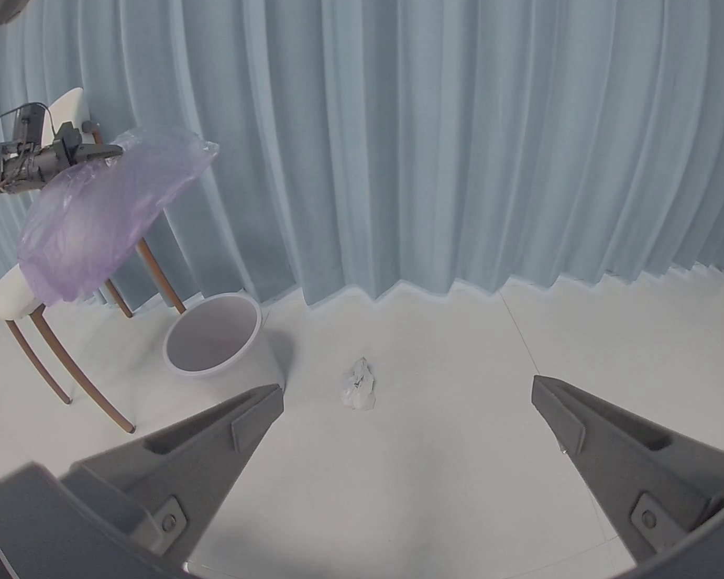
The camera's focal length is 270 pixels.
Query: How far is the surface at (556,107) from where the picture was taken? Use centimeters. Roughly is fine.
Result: Roughly 46 centimeters.
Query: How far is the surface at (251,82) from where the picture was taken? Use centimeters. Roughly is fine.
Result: Roughly 56 centimeters.
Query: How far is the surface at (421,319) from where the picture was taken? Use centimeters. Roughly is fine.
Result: Roughly 80 centimeters.
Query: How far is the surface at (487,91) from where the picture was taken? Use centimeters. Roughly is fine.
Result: Roughly 47 centimeters.
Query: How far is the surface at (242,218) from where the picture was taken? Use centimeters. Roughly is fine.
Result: Roughly 74 centimeters.
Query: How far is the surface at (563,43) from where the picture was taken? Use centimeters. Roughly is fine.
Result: Roughly 36 centimeters.
